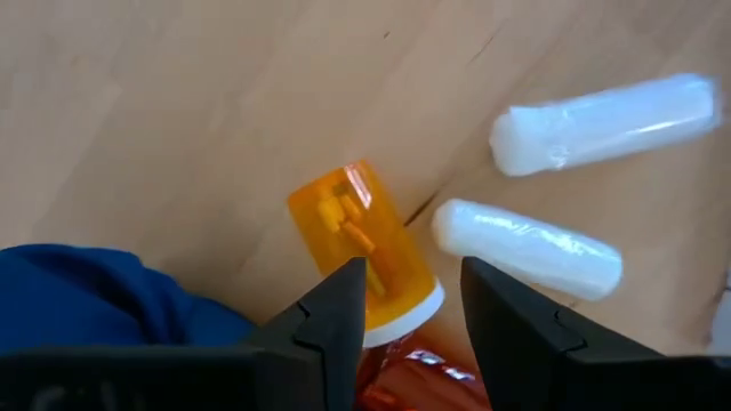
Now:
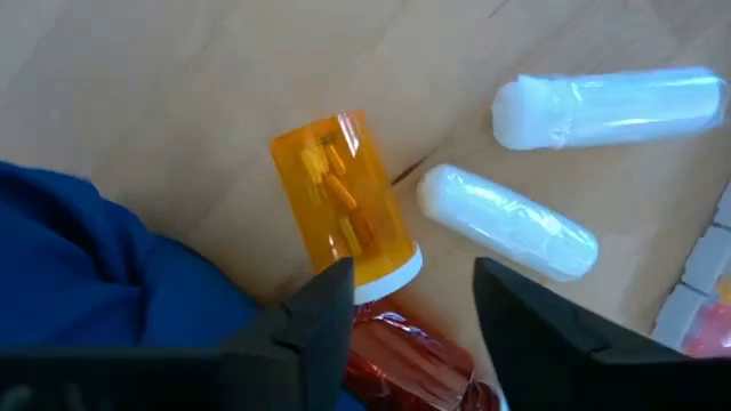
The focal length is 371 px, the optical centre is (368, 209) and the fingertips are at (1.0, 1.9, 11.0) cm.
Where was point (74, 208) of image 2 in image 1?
[121, 276]
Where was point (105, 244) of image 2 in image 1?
[148, 306]
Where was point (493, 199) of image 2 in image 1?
[504, 225]
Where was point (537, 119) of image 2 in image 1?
[533, 145]
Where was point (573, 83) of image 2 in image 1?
[563, 108]
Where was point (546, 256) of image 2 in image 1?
[569, 276]
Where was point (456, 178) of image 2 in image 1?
[465, 211]
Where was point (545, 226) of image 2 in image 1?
[562, 246]
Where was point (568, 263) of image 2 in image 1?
[593, 280]
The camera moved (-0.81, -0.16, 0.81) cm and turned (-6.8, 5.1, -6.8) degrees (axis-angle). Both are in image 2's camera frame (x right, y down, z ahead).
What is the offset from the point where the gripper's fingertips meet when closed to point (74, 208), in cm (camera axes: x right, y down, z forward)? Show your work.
Match in image 1: (121, 276)
Lens distortion: small
Without the rotation = (121, 276) rotated by (6.8, -5.1, 6.8) degrees = (69, 201)
Shift in y = 201 - 208 = -7 px, too small to triangulate
Estimated depth: about 10.5 cm
Right of the camera = (x - centre x) * depth / focal length = (74 - 368) * 10.5 / 371 = -8.3 cm
Down from the camera = (y - centre y) * depth / focal length = (208 - 209) * 10.5 / 371 = 0.0 cm
Offset = (right, down, depth) - fingertips = (-8.3, 0.0, 10.5) - (1.0, 1.9, 11.0) = (-9.3, -1.9, -0.5) cm
Would closing now pinch that exact spot? no
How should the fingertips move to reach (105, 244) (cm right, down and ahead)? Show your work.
Match in image 1: (148, 306)
Lens distortion: small
Without the rotation = (148, 306) rotated by (6.8, -5.1, 6.8) degrees = (98, 235)
Shift in y = 235 - 244 = -9 px, too small to triangulate
Estimated depth: about 11.3 cm
Right of the camera = (x - centre x) * depth / focal length = (105 - 368) * 11.3 / 371 = -8.0 cm
Down from the camera = (y - centre y) * depth / focal length = (244 - 209) * 11.3 / 371 = 1.1 cm
Offset = (right, down, depth) - fingertips = (-8.0, 1.1, 11.3) - (1.0, 1.9, 11.0) = (-9.0, -0.8, 0.3) cm
Would closing now pinch that exact spot? no
